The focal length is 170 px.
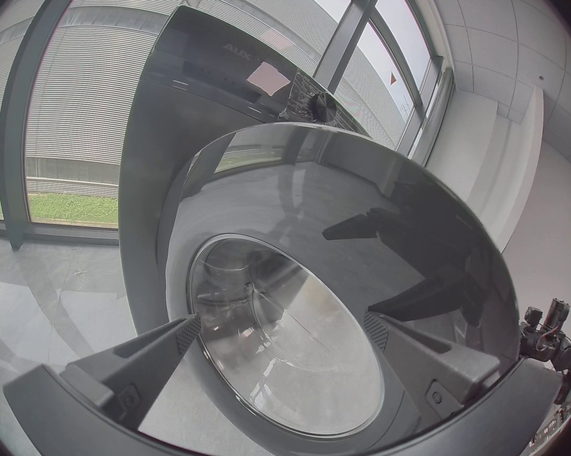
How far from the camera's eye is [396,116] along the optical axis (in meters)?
1.40

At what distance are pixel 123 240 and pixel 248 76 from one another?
31.9 centimetres

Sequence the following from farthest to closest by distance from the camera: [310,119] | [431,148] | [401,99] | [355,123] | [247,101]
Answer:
[431,148] → [401,99] → [355,123] → [310,119] → [247,101]

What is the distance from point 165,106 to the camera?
0.16m

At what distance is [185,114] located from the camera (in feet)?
0.61

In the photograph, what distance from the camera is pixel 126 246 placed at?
226 millimetres

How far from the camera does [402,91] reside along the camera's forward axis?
1264 millimetres

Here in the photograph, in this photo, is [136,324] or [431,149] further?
[431,149]

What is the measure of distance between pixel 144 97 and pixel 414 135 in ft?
8.10

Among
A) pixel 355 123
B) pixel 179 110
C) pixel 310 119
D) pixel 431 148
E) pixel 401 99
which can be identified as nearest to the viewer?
pixel 179 110

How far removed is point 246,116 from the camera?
23.1cm

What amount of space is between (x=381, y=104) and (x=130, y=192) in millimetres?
1732

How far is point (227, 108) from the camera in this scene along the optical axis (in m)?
0.21

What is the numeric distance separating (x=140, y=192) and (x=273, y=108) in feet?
0.79

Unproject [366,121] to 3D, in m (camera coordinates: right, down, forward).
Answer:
(0.625, -0.816, 1.143)

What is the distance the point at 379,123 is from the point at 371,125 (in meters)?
0.14

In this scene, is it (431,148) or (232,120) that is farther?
(431,148)

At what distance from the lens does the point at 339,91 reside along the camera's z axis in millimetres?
878

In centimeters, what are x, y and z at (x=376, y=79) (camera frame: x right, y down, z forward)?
(73.5, -117.0, 102.5)

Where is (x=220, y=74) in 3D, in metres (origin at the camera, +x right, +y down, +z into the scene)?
(-0.083, -0.203, 0.173)

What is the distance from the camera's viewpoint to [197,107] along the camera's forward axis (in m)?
0.19

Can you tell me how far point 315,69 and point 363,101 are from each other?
450mm

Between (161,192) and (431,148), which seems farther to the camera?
(431,148)
